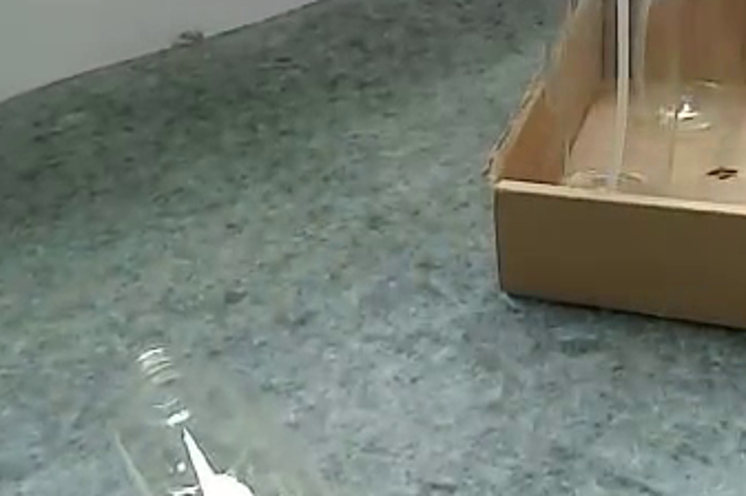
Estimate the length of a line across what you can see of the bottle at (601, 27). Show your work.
Actual size ≈ 3.6 cm
Edge pixels: (557, 27), (677, 29)
Apparent size = √((677 - 557)² + (29 - 27)²) = 120 px
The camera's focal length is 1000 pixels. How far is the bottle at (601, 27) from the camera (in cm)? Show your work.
Depth = focal length × actual size / apparent size = 1000 × 3.6 / 120 = 30.0 cm
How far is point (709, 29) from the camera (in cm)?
35.6
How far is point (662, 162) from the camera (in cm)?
33.0
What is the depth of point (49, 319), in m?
0.33
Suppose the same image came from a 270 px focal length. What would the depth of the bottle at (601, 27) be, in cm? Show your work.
Depth = focal length × actual size / apparent size = 270 × 3.6 / 120 = 8.1 cm
